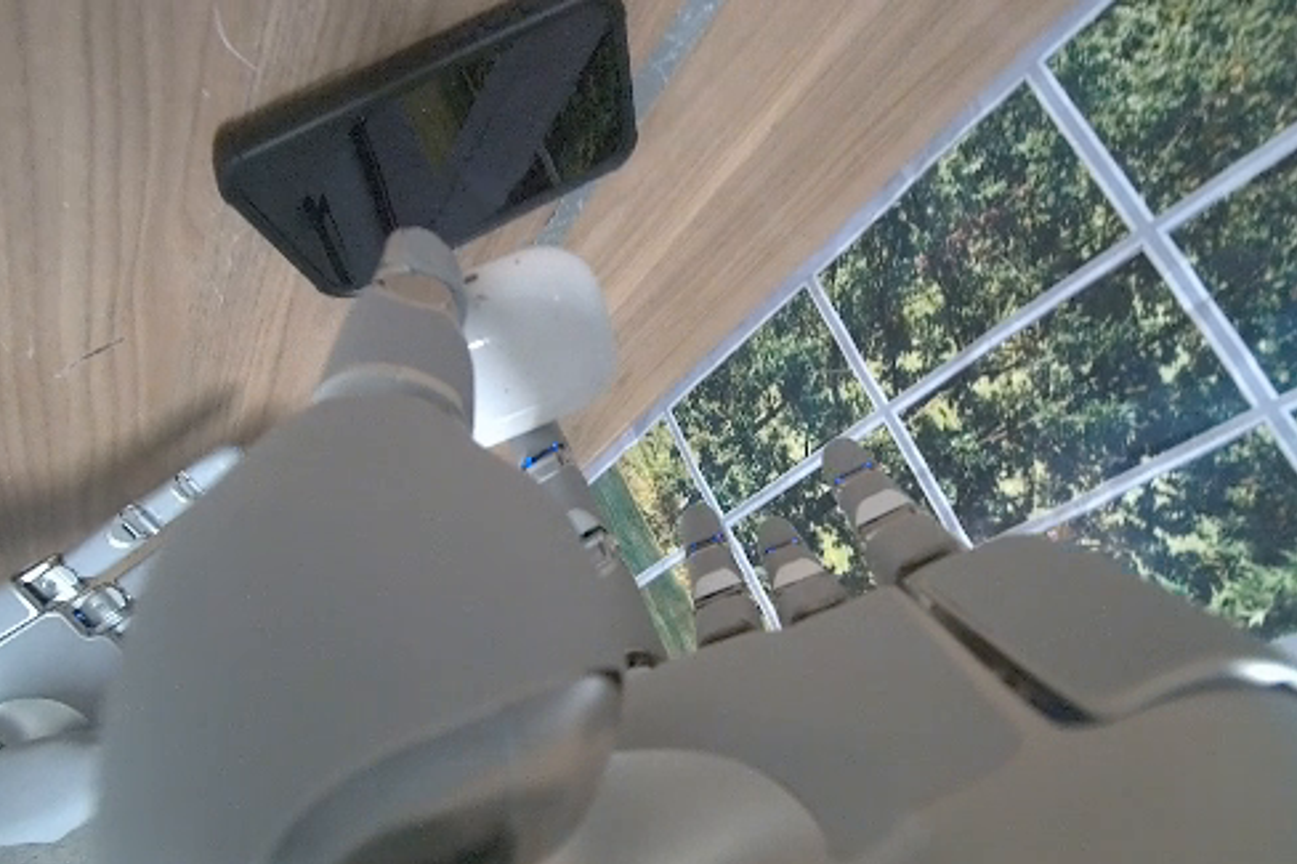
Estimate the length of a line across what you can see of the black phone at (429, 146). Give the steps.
True size ≈ 16.7 cm
Edges: (252, 225), (629, 58)
Size in the image = sqrt((629 - 252)^2 + (225 - 58)^2) = 412 px
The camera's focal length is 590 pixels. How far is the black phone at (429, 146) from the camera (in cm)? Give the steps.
Distance from the camera = focal length * true size / size in the image = 590 * 16.7 / 412 = 23.9 cm
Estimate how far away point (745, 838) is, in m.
0.051
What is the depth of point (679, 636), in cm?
67.6
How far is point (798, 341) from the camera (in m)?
0.536
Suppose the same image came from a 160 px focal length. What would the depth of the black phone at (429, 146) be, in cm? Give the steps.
Distance from the camera = focal length * true size / size in the image = 160 * 16.7 / 412 = 6.5 cm
